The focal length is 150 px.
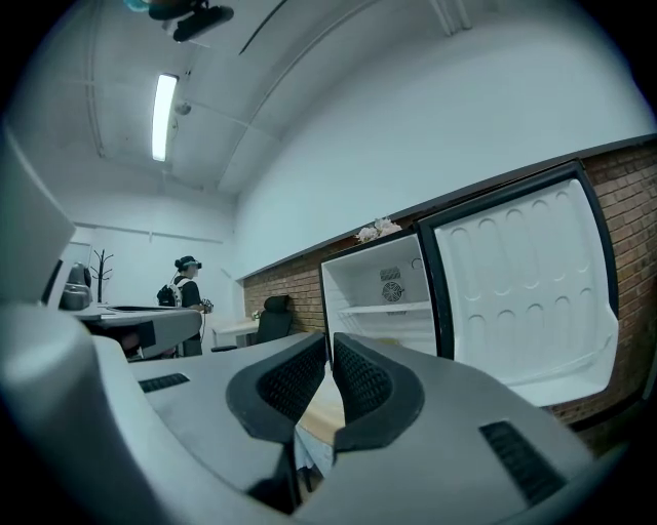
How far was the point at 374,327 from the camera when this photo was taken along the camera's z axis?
695mm

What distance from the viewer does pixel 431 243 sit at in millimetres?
323

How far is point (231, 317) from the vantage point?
242.1 centimetres

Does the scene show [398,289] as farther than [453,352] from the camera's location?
Yes

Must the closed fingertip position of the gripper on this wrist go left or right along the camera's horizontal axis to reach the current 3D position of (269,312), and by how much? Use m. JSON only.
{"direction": "left", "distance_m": 0.647}

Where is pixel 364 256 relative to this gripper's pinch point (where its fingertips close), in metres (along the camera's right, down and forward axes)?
(0.135, -0.060, 0.455)

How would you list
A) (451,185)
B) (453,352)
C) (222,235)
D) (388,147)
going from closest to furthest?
(453,352) → (451,185) → (388,147) → (222,235)

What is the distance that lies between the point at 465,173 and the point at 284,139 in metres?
2.085

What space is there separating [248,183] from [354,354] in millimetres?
3245

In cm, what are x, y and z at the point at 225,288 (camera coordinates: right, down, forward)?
(-193.3, 55.6, 251.9)

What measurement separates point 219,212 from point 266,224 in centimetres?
183.4

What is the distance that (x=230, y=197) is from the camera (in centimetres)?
291.9

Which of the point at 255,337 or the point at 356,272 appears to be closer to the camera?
the point at 356,272

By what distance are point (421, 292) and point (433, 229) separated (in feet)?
1.119

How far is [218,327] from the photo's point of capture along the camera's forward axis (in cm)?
161.1

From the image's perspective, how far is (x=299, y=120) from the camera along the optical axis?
1.540 m

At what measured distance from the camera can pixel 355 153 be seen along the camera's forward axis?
956mm

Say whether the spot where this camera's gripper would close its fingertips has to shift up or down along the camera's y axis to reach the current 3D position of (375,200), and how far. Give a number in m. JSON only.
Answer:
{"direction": "up", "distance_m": 0.392}

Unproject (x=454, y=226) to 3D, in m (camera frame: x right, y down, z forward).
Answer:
(0.275, -0.072, 0.286)

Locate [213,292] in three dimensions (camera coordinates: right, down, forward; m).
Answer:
(-2.094, 0.613, 2.357)

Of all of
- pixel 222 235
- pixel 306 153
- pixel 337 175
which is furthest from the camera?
pixel 222 235

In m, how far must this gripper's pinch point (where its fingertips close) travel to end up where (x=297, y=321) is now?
1.517

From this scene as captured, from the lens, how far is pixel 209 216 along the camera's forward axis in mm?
2580

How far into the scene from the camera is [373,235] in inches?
23.28

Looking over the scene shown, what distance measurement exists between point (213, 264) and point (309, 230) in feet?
7.881

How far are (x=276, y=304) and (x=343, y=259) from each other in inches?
45.48

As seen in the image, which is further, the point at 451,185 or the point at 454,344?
the point at 451,185
